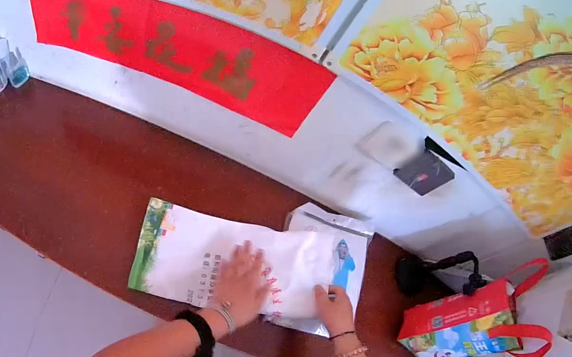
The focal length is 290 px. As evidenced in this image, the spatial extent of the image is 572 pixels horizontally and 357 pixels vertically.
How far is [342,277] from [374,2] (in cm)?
50.0

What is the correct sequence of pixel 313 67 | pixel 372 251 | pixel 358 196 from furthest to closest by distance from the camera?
pixel 372 251 > pixel 358 196 > pixel 313 67

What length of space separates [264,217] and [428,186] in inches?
13.62

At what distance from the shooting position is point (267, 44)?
15.46 inches

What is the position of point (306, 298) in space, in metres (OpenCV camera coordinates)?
(0.042, 0.221, 0.507)

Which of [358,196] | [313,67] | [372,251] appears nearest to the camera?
[313,67]

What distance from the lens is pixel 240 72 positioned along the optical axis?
17.79 inches

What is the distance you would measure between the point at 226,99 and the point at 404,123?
30.7 centimetres

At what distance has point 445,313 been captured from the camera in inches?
19.83

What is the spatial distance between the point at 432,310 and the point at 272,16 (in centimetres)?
63.0

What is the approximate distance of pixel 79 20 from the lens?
0.39 metres

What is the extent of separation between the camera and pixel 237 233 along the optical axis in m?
0.54

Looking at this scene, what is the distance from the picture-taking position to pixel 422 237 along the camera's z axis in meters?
0.66

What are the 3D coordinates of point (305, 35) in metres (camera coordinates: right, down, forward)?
(0.030, -0.191, 0.354)

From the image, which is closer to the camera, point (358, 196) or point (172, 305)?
point (172, 305)

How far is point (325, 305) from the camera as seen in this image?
0.48 metres

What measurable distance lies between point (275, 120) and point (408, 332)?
1.761ft

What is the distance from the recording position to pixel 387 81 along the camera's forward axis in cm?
37.8

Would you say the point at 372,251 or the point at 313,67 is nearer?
the point at 313,67

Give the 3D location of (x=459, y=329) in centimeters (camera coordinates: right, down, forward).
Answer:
(37.2, 28.7, 46.2)

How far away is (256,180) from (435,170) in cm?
38.9

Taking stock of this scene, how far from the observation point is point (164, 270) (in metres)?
0.46
